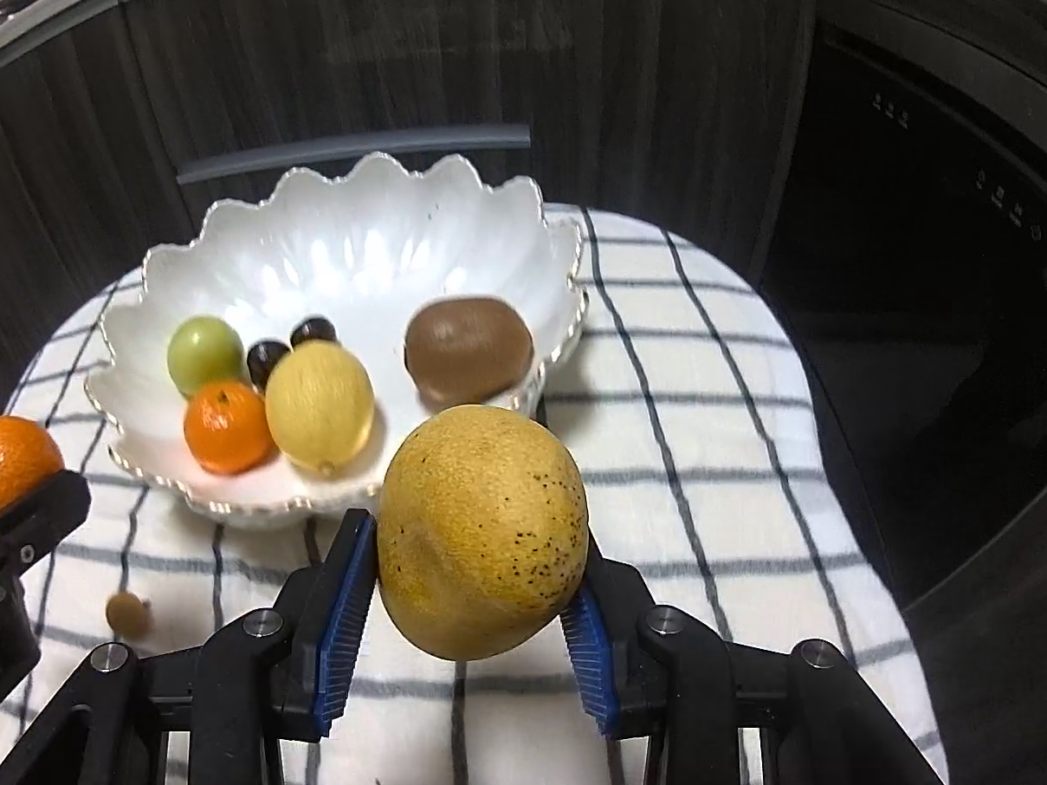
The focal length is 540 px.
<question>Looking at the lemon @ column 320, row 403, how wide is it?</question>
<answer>Around 5.7 cm.</answer>
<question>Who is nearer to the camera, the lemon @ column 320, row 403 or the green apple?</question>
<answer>The lemon.</answer>
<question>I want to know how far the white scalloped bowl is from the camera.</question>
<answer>Around 38.0 cm.</answer>
